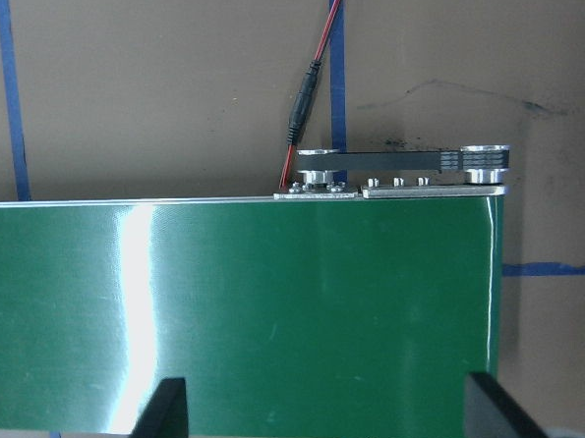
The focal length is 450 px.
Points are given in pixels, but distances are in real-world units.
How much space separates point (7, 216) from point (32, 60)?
12.8 cm

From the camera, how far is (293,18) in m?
0.313

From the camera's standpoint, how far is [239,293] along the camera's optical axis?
0.275 m

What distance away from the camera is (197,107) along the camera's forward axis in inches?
12.93

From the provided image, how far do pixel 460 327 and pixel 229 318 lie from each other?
13.7 cm

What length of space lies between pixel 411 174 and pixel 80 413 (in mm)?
265

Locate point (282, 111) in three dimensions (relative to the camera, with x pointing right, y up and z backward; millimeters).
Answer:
(-7, 77, -324)

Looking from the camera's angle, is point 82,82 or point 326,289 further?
point 82,82

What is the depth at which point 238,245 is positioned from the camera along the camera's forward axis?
0.270m

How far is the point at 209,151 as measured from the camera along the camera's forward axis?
0.333 meters

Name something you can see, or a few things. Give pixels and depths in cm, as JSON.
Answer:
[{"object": "drive pulley", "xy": [404, 168], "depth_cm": 26.3}]

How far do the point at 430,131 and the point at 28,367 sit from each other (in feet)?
1.027

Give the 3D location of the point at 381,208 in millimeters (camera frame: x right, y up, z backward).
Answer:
(51, 6, -259)

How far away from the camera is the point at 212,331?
28.0 centimetres

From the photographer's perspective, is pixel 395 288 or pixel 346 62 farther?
pixel 346 62

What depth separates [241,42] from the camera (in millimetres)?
319

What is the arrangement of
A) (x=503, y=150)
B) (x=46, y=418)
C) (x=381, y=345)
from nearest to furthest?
(x=503, y=150), (x=381, y=345), (x=46, y=418)

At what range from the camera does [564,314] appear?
13.08 inches
